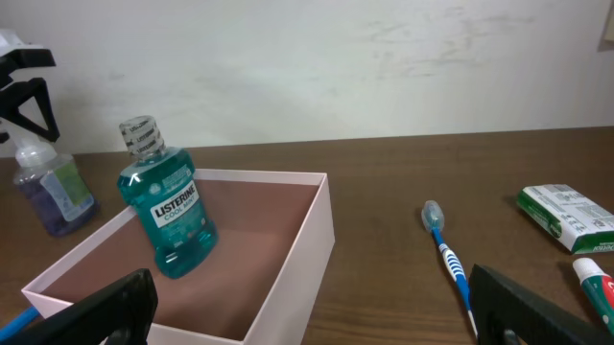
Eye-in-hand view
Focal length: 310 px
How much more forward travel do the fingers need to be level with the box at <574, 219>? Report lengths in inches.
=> 7.4 inches
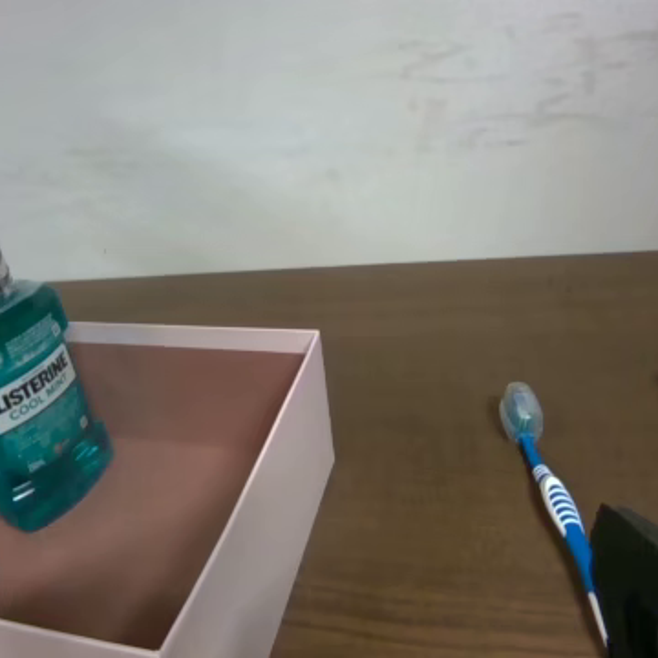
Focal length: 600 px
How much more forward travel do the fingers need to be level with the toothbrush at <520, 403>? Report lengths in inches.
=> 9.3 inches
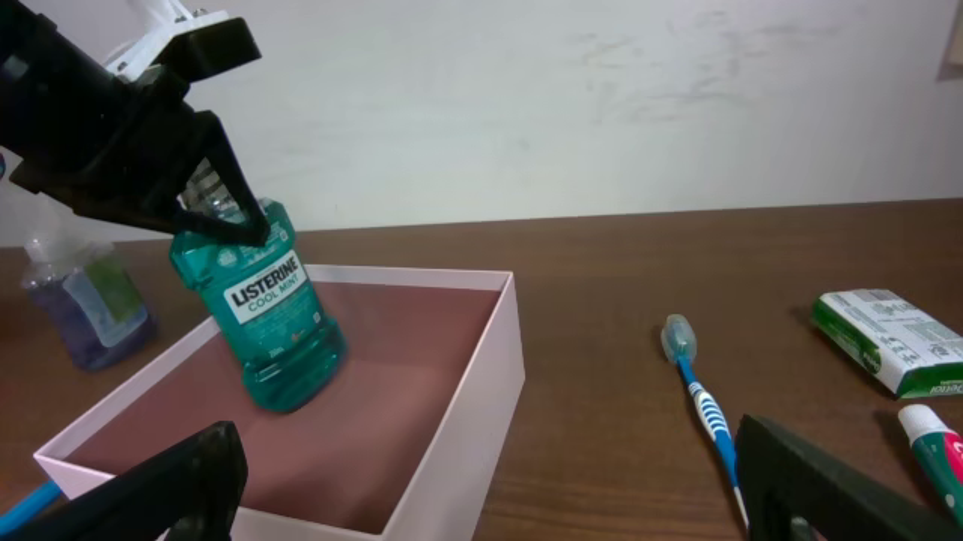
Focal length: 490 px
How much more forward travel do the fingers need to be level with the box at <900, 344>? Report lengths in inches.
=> 7.4 inches
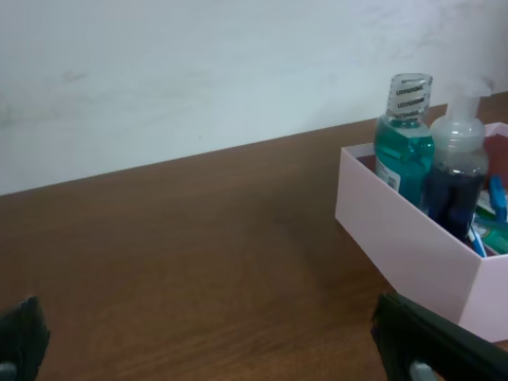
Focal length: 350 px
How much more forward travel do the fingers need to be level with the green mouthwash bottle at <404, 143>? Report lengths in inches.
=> 8.3 inches
